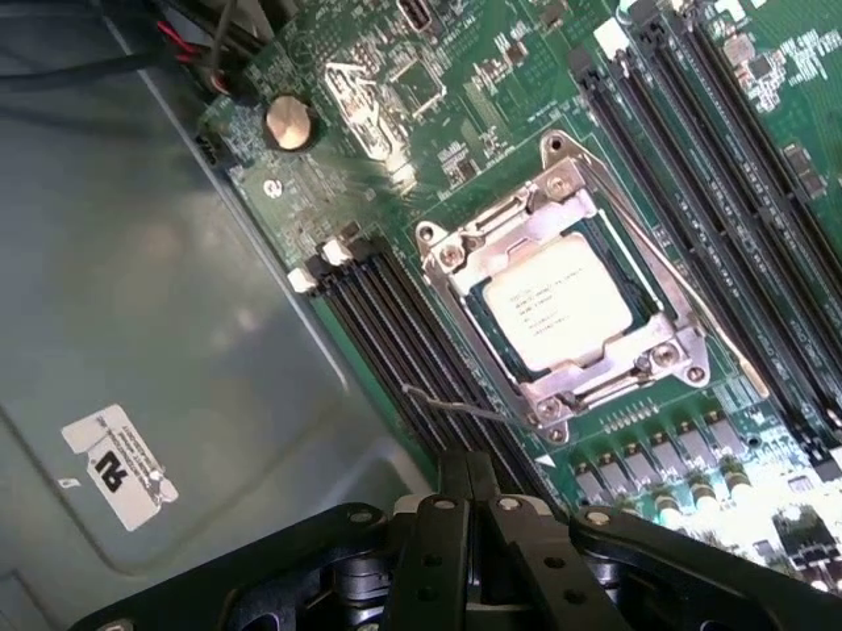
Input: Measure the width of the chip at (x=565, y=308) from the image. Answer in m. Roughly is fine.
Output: 0.04 meters.
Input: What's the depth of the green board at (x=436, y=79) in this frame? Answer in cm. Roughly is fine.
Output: 18 centimeters.
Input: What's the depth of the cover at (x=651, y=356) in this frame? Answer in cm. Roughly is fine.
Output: 18 centimeters.
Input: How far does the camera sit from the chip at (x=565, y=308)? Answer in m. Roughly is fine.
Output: 0.18 meters.
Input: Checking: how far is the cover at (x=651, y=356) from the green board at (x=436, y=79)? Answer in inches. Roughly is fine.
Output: 5 inches.
